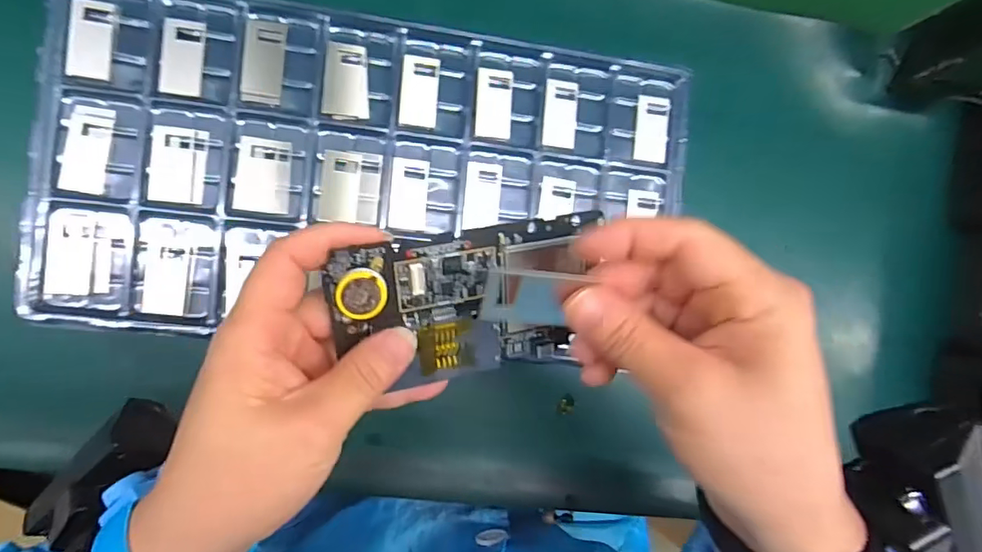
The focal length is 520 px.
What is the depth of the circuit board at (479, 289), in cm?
22.5
